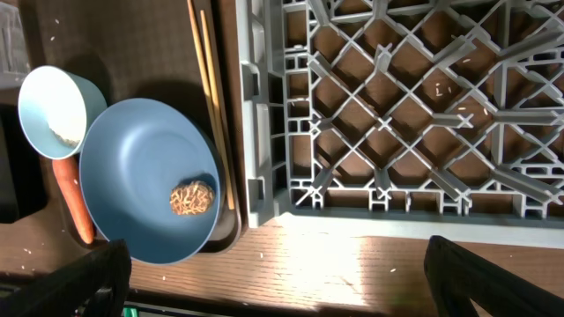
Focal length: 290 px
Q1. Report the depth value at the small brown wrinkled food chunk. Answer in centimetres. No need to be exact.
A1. 35

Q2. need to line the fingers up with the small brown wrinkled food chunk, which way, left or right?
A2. left

